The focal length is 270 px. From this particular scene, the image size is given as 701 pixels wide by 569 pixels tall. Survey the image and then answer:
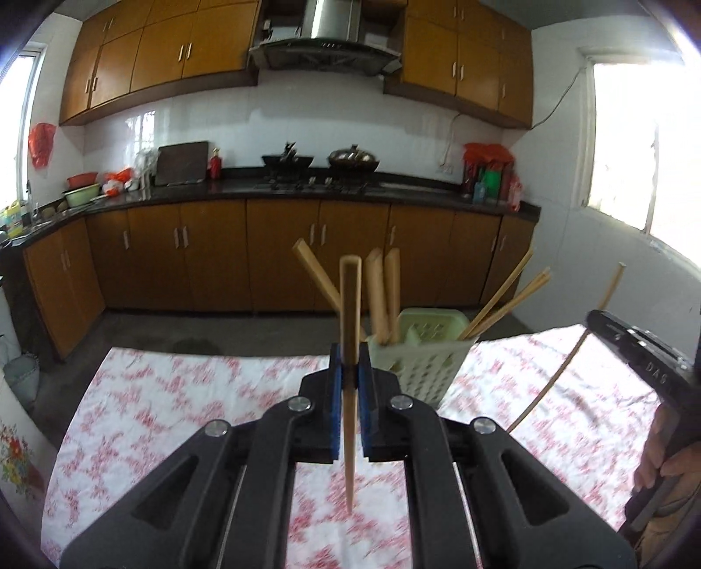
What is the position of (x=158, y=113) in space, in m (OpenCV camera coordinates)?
(-1.424, -1.292, 1.320)

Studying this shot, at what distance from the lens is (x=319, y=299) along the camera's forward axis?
63.04 inches

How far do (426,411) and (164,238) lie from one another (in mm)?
1601

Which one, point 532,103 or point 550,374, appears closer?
point 550,374

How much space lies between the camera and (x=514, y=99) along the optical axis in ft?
4.45

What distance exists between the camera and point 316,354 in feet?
4.50

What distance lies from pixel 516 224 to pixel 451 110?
103.3 centimetres

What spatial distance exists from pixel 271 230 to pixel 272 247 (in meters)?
0.09

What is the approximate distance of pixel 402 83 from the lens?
4.211 ft

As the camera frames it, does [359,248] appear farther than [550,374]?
Yes

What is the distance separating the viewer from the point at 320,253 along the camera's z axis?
4.809ft

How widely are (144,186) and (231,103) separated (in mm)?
872

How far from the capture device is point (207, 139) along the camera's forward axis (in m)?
1.51

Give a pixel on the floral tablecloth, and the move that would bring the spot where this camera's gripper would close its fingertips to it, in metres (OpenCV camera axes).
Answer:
(175,393), offset (-0.267, 0.132, 0.197)

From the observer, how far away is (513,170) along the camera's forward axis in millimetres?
1745

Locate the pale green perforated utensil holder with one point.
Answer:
(420,359)

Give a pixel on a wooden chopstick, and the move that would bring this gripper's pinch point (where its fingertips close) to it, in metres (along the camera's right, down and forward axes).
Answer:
(350, 314), offset (0.001, -0.024, -0.033)

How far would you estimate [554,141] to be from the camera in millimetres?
1305

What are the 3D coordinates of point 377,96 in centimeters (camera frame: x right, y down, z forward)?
(20.3, -137.0, 159.2)

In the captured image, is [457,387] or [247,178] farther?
[247,178]
